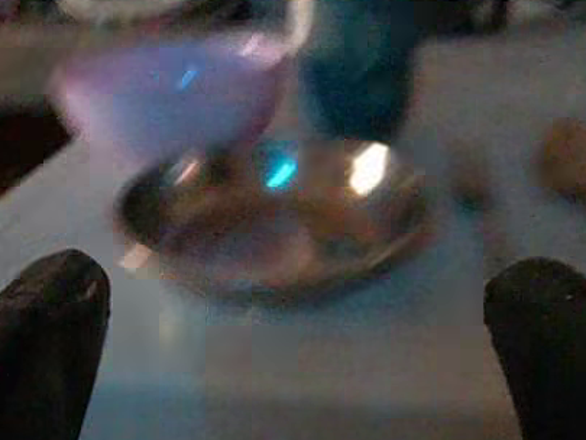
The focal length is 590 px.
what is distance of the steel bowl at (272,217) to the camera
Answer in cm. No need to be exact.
26 centimeters.
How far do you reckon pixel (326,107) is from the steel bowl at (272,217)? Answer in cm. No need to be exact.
10 centimeters.
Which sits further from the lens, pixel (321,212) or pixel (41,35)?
Pixel (41,35).
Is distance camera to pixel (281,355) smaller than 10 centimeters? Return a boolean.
False
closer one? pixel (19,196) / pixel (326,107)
Pixel (19,196).
